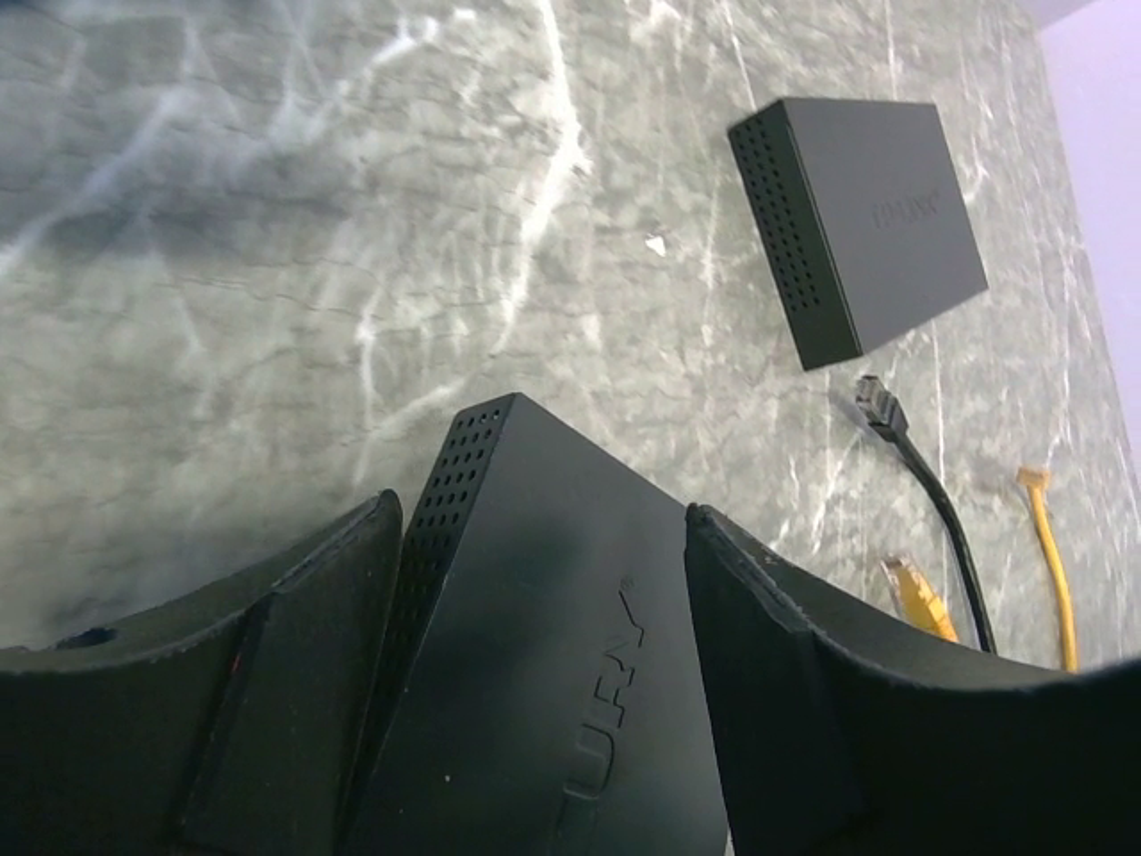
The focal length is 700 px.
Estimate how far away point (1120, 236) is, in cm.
62.6
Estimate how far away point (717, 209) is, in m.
0.256
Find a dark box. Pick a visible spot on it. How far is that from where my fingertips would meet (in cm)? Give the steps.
Where the fingertips would meet: at (540, 515), depth ≈ 14.9 cm
Dark box: at (853, 191), depth ≈ 27.3 cm
Forward = object depth − fingertip depth = 27.3 − 14.9 = 12.4 cm
Right of the fingertips ≈ 11.8 cm
Down from the fingertips ≈ -11.3 cm
Distance = √(forward² + right² + down²) = √(12.4² + 11.8² + (-11.3)²) = 20.5 cm
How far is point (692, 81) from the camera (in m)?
0.259
